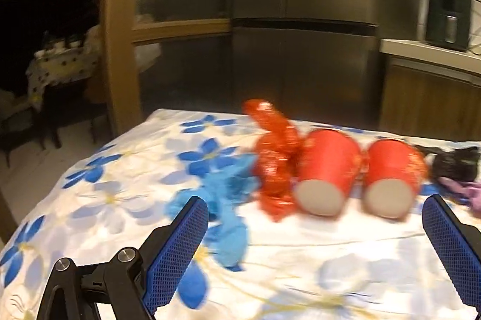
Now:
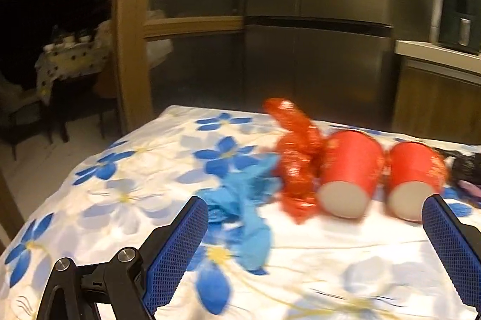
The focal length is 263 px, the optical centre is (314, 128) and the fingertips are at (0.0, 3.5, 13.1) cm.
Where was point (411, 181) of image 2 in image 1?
[387, 178]
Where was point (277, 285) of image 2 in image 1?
[253, 282]
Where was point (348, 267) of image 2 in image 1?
[323, 264]
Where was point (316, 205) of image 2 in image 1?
[293, 204]
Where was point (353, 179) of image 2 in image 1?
[328, 178]
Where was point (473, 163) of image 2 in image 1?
[454, 159]
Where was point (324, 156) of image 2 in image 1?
[300, 155]
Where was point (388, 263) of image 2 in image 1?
[363, 260]
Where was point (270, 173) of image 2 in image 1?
[248, 172]
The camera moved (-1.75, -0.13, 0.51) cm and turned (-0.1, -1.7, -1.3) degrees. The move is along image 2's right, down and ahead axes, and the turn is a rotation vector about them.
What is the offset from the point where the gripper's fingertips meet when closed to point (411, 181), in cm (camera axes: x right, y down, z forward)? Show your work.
In image 1: (387, 178)
Lens distortion: too large to triangulate
Depth: about 23.9 cm
Right of the camera: about 9.4 cm
Down from the camera: about 5.2 cm
From the fingertips = (right, down, depth) - fingertips = (9.4, 5.2, 23.9) - (0.0, 3.5, 13.1) = (9.4, 1.7, 10.8) cm
Between the fingers? no
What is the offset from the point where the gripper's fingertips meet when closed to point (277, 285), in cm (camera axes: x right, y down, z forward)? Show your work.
In image 1: (253, 282)
Lens distortion: too large to triangulate
Depth: about 17.4 cm
Right of the camera: about -2.9 cm
Down from the camera: about 12.1 cm
From the fingertips = (right, down, depth) - fingertips = (-2.9, 12.1, 17.4) - (0.0, 3.5, 13.1) = (-2.9, 8.6, 4.3) cm
Between the fingers? no
